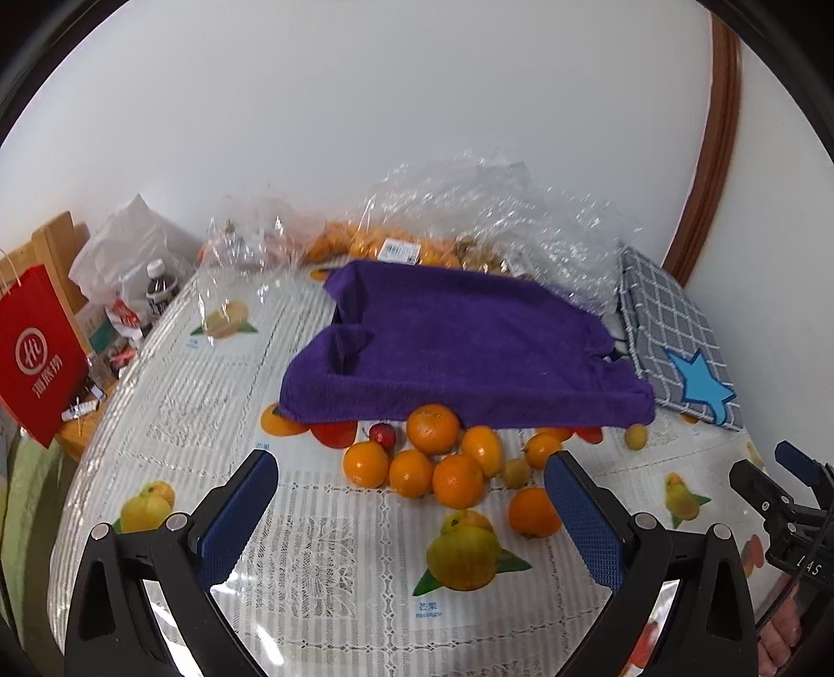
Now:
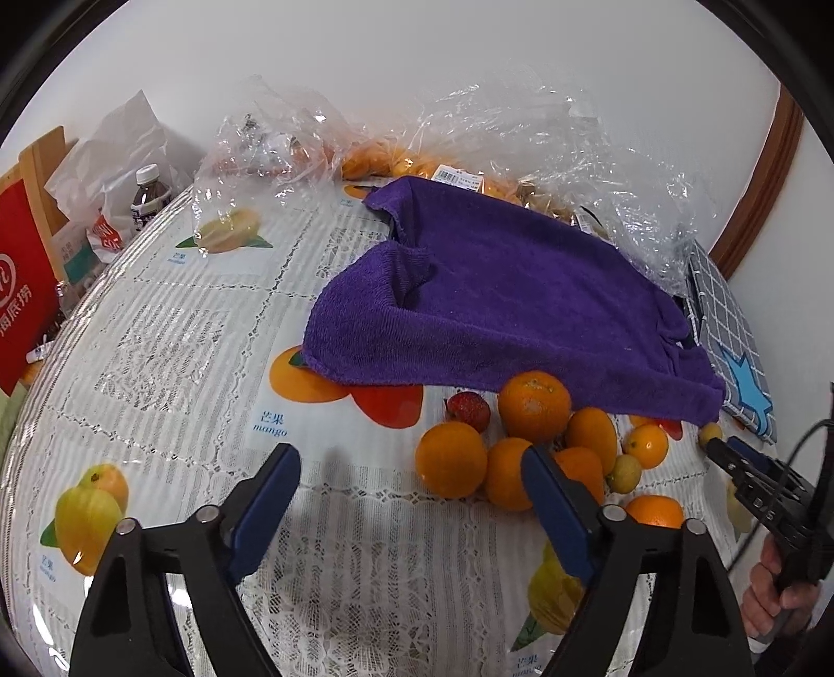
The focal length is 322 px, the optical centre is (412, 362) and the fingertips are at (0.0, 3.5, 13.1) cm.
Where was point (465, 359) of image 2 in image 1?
[381, 401]
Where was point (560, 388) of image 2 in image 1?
[447, 414]
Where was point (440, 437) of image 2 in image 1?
[356, 452]
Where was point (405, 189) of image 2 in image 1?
[350, 275]
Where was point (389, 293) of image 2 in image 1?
[328, 364]
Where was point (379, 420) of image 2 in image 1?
[328, 444]
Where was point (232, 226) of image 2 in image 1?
[228, 318]
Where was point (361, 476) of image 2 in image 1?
[315, 477]
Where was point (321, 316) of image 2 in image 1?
[288, 382]
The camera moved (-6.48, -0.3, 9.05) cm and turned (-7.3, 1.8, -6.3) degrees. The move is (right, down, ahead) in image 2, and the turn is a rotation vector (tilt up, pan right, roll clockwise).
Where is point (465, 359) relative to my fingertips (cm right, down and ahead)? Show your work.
In image 1: (381, 401)
Lens distortion: small
With the camera's turn undone = (381, 401) rotated by (7.3, -1.8, 6.3) degrees = (369, 356)
Parallax in x = 369 − 465 = -96 px
Pixels from centre = 369 − 412 = -43 px
Depth = (focal length × move right − pixels from centre × move ahead) / parallax = (322 × (-6.48) − (-43) × 9.05) / (-96) = (-2086.56 − (-389.15)) / (-96) = -1697.41 / (-96) = 17.7 cm
Right of the camera = (x − centre x) × depth / focal length = (465 − 412) × 17.7 / 322 = 2.9 cm
Down from the camera = (y − centre y) × depth / focal length = (359 − 362) × 17.7 / 322 = -0.2 cm
From the fingertips = (right, down, depth) − fingertips = (2.9, -0.2, 17.7) − (0.0, 3.5, 13.1) = (2.9, -3.7, 4.6) cm
Between the fingers? no
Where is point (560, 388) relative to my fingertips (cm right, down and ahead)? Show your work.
In image 1: (447, 414)
Lens distortion: too large to triangulate
Estimated depth ≈ 16.2 cm
Right of the camera ≈ 8.0 cm
Down from the camera ≈ 1.4 cm
From the fingertips = (right, down, depth) − fingertips = (8.0, 1.4, 16.2) − (0.0, 3.5, 13.1) = (8.0, -2.1, 3.1) cm
Between the fingers? no
